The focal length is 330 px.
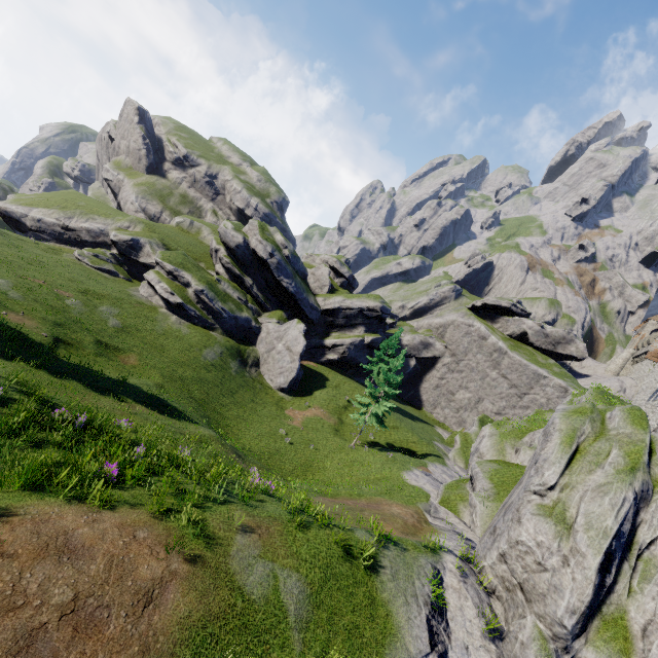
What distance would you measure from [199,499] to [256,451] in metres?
17.4

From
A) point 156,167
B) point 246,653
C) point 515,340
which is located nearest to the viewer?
point 246,653

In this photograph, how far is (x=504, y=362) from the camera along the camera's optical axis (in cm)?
4919

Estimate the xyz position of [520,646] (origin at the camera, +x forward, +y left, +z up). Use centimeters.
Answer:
(982, -572, -947)

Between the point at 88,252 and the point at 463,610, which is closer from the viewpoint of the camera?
the point at 463,610

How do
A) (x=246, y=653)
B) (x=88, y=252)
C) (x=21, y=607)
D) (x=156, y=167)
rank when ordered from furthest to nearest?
(x=156, y=167)
(x=88, y=252)
(x=246, y=653)
(x=21, y=607)

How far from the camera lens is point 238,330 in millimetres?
43062

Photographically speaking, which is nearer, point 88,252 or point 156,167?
point 88,252

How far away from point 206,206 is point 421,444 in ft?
191

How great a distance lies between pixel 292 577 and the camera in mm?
9031

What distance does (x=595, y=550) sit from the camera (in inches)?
409

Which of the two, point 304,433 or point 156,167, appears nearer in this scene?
point 304,433

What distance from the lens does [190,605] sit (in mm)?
7086

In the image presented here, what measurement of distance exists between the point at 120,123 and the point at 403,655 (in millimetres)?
86615

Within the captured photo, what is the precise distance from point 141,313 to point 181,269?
760 centimetres

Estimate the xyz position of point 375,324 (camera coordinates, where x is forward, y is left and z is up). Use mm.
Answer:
(51344, -7300, 722)

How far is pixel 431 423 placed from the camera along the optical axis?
5159 cm

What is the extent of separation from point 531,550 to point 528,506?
1.66m

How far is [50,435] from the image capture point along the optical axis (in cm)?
1218

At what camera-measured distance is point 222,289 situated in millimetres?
42719

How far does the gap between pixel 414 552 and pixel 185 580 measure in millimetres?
8423

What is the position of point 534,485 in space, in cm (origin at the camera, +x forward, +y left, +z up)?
(1271, -792, -606)

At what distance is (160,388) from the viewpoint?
26094mm
